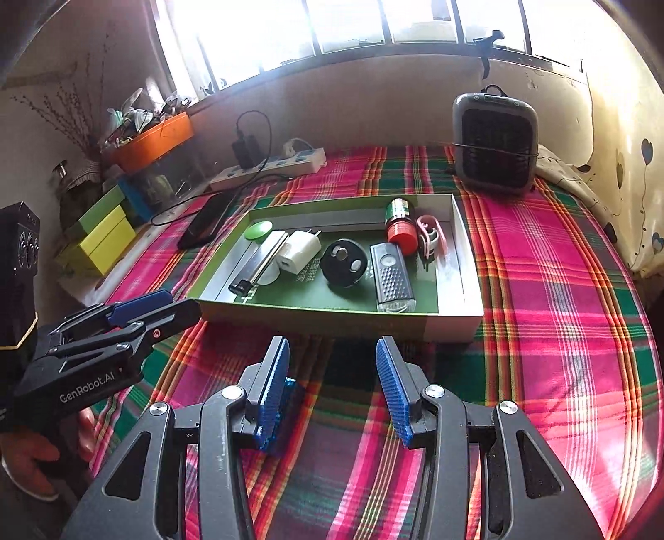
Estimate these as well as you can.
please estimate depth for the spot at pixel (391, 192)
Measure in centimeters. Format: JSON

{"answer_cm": 32.7}

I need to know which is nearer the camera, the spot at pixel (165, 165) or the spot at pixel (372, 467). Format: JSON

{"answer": "spot at pixel (372, 467)"}

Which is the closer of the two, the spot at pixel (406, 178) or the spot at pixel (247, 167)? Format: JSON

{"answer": "spot at pixel (406, 178)"}

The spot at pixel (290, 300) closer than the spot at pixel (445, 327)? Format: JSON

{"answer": false}

